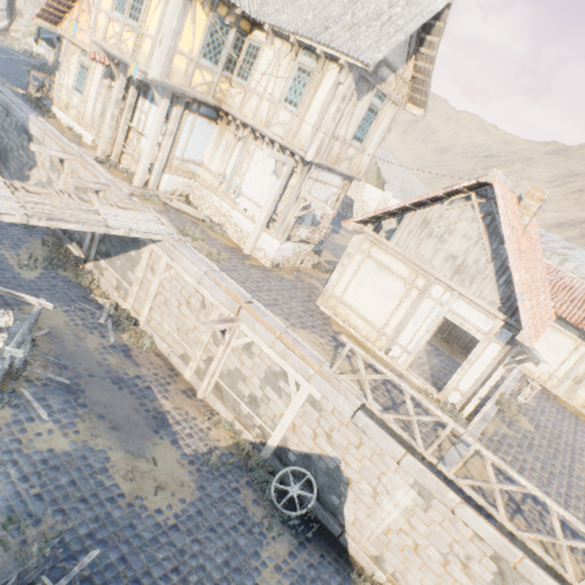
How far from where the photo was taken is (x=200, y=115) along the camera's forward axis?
1670 centimetres

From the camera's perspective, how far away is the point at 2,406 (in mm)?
9520

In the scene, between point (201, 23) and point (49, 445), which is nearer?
point (49, 445)

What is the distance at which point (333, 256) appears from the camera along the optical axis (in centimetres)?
2210

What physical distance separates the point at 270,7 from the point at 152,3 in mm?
3837

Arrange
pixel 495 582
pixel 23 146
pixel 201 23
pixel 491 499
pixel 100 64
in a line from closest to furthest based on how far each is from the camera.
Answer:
1. pixel 495 582
2. pixel 491 499
3. pixel 201 23
4. pixel 100 64
5. pixel 23 146

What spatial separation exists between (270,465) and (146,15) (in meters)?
14.1

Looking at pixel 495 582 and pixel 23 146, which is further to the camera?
pixel 23 146

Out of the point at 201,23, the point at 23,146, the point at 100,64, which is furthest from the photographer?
the point at 23,146

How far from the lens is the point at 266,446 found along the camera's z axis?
1178 centimetres

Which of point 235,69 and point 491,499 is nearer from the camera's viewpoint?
point 491,499

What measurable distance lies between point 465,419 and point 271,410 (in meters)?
5.70

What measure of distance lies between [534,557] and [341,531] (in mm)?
4266

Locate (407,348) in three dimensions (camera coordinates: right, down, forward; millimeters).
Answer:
(3522, 1765, 13220)

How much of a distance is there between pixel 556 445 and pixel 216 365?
37.1 ft

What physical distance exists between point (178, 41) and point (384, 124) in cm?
760

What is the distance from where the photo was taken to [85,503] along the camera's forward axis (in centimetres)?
852

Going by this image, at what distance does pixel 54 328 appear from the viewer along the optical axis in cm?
1280

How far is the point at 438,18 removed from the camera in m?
14.5

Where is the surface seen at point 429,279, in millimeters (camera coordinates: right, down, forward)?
(3988, -323, 12768)

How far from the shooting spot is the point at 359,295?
14.1 m

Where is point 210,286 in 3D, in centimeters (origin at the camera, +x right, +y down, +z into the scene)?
(-242, -13, 1273)

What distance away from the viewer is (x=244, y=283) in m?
13.7
